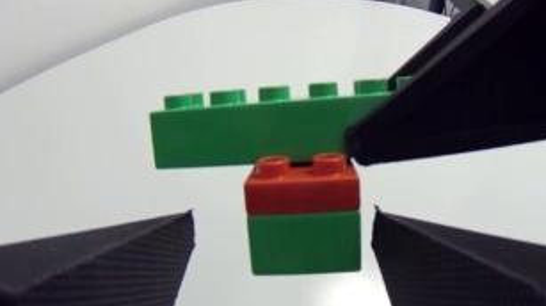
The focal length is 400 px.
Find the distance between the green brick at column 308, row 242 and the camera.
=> 0.106 m
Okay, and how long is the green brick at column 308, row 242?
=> 0.030 m
